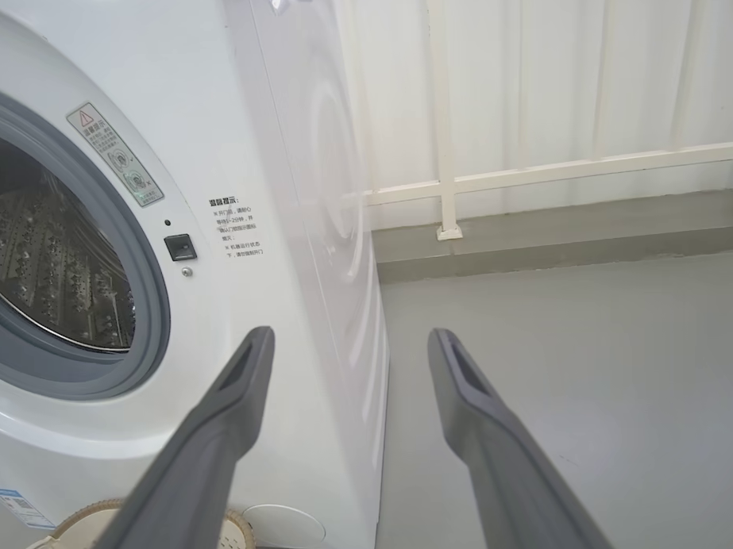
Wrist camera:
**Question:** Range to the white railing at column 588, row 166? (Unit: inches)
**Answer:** 38.8 inches

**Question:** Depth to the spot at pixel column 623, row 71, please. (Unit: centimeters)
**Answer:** 91.9 centimeters

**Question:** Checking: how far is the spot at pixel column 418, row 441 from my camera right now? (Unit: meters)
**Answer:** 0.647 meters

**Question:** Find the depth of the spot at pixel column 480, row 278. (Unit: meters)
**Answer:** 1.038 meters

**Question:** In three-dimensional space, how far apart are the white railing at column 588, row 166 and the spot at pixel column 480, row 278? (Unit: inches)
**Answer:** 14.8 inches

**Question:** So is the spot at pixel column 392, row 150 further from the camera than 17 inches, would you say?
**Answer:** yes

